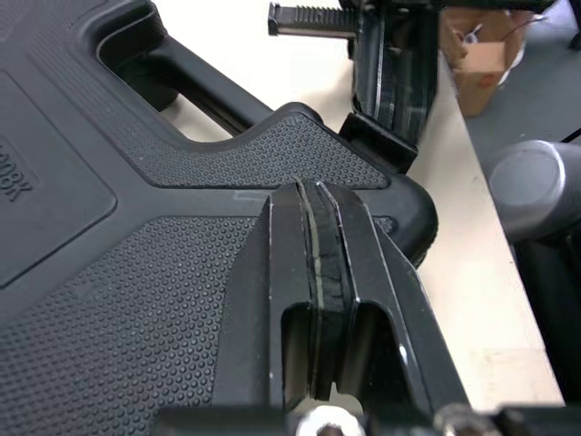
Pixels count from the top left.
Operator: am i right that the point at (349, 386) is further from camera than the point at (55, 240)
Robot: No.
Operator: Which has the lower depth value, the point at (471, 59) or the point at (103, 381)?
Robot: The point at (103, 381) is closer.
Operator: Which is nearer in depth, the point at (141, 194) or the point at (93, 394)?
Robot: The point at (93, 394) is closer.
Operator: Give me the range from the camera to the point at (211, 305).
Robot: Its depth is about 0.089 m.
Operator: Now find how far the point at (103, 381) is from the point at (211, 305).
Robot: Around 0.029 m.
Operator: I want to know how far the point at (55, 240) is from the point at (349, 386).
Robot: Roughly 0.091 m in a straight line.
